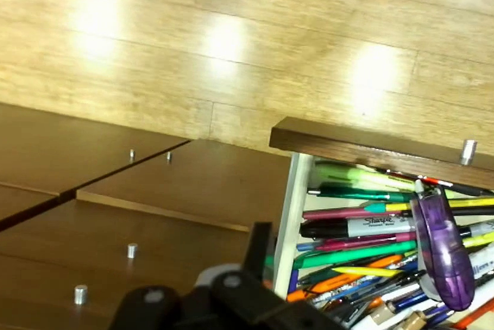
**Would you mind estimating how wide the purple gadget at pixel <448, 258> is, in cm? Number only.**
4

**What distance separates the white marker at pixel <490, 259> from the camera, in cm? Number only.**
46

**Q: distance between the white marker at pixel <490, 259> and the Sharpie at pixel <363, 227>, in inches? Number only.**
5

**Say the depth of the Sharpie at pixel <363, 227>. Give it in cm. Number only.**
46

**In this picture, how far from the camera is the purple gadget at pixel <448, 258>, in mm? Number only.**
407

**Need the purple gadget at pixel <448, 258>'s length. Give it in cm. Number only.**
12

